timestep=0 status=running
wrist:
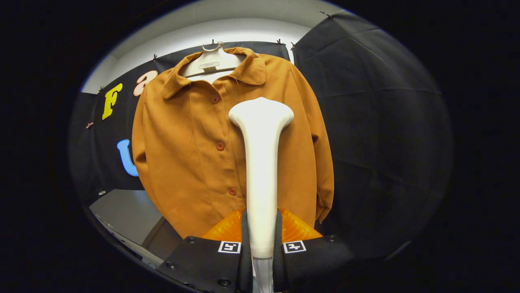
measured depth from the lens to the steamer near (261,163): 13.0 cm
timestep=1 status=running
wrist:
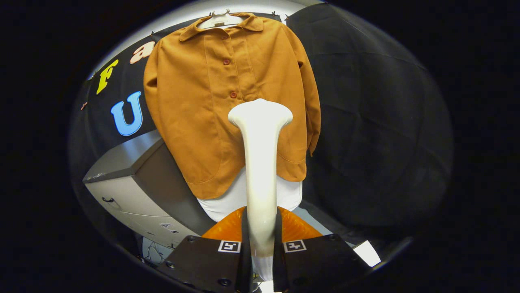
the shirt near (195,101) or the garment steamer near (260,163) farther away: the shirt
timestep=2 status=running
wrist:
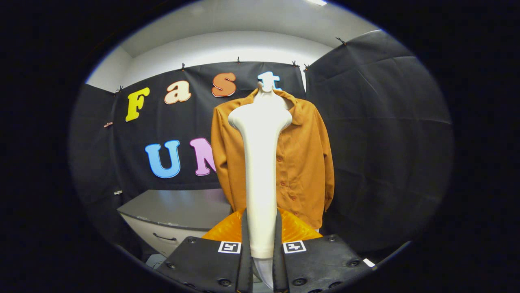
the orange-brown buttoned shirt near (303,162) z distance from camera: 47.0 cm
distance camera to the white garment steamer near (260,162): 12.8 cm
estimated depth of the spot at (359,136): 63.6 cm
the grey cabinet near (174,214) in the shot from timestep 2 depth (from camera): 33.6 cm
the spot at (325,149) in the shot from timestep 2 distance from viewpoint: 49.2 cm
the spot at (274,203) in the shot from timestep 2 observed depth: 11.9 cm
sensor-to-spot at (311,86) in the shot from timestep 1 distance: 31.9 cm
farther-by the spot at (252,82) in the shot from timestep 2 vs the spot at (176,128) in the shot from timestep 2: 14.7 cm
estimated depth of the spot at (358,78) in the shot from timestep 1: 37.9 cm
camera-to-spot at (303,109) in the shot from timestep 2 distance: 47.7 cm
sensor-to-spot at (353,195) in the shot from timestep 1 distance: 57.1 cm
